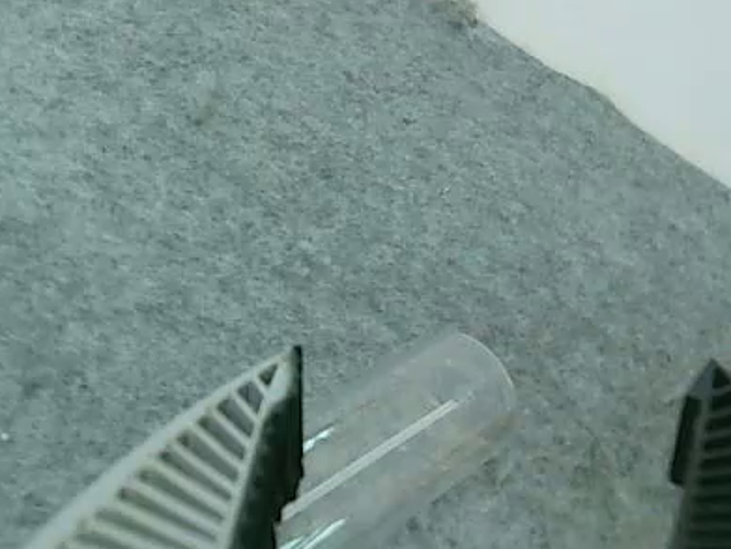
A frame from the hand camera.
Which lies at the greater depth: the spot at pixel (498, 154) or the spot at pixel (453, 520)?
spot at pixel (498, 154)

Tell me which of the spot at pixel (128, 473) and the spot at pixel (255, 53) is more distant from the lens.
spot at pixel (255, 53)

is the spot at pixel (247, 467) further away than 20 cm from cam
no

